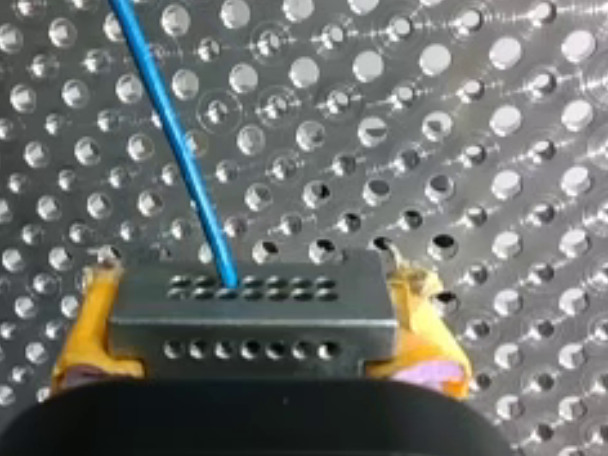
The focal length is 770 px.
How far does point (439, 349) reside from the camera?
4.63 inches

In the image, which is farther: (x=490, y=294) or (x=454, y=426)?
(x=490, y=294)

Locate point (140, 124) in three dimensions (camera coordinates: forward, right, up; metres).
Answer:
(0.261, -0.056, 0.035)

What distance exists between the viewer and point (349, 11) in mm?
237

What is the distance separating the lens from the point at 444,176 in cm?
24.9

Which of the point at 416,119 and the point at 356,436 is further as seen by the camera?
the point at 416,119

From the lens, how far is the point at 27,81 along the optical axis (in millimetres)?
263

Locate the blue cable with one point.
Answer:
(171, 124)

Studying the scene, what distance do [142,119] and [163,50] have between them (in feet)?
0.08

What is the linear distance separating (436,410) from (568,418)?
206 mm

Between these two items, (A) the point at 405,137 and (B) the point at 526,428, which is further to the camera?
(B) the point at 526,428

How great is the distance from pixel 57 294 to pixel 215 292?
0.19 m

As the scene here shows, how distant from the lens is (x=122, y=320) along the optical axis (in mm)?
114

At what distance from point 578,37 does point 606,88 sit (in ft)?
0.06

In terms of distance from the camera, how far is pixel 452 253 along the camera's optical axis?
25.8 cm

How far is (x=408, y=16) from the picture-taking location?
0.770 feet

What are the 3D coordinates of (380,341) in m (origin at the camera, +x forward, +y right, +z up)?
(0.114, 0.011, -0.017)

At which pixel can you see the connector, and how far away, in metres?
(248,315), 0.114 metres

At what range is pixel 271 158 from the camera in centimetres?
25.7
